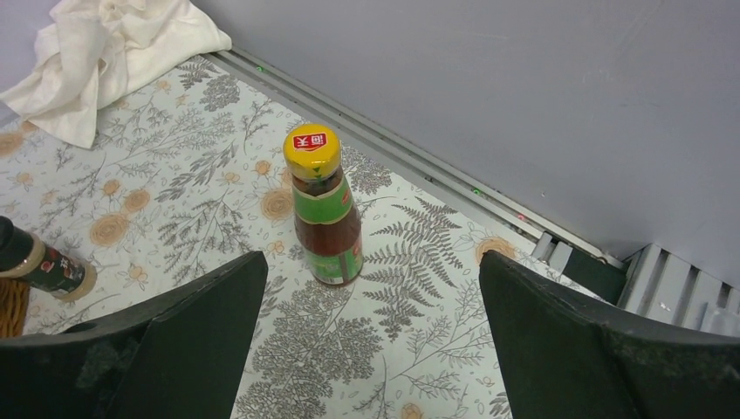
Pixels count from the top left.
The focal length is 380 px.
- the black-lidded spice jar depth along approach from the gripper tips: 9.2 centimetres
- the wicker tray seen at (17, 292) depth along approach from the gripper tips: 8.9 centimetres
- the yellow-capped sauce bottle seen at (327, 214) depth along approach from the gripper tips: 8.1 centimetres
